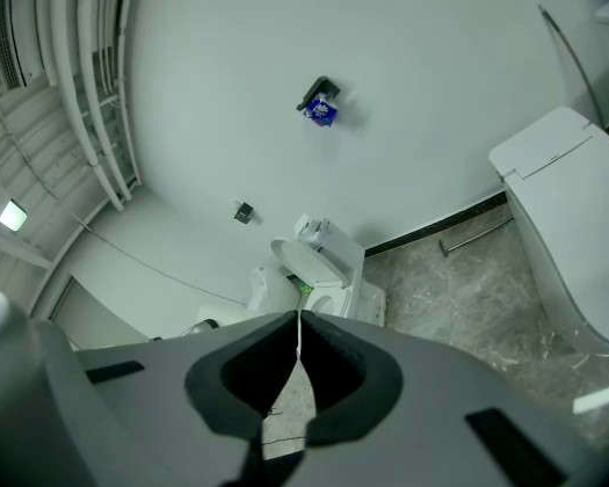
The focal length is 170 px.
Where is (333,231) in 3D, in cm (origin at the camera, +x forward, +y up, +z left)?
(90.3, 6.2, -15.1)

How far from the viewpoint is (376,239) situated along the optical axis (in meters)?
1.267

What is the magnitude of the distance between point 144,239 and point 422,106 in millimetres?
2829

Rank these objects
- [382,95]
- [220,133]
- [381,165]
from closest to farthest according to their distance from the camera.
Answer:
[382,95]
[381,165]
[220,133]

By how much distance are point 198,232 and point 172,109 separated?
1617 millimetres

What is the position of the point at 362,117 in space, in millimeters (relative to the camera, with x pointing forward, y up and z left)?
(644, 554, -264)

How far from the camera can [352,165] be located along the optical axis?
0.859 meters

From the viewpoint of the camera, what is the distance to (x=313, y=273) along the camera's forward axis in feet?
3.384

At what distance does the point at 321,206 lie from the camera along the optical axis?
118.4cm

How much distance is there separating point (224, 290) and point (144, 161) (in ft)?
6.094

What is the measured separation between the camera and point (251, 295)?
91.07 inches

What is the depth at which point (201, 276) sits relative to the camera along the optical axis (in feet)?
6.689

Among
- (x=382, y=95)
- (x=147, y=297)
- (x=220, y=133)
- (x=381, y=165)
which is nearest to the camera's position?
(x=382, y=95)

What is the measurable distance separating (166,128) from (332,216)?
1490 mm

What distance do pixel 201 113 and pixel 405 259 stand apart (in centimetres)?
166.2

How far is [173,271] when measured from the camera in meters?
1.861

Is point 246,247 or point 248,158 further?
point 246,247

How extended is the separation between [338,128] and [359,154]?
172 millimetres

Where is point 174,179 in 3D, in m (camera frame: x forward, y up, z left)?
(1.499, 0.647, 1.365)

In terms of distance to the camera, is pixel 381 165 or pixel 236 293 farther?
pixel 236 293

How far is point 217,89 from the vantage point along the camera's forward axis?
68.6 cm

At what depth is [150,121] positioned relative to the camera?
0.955 m
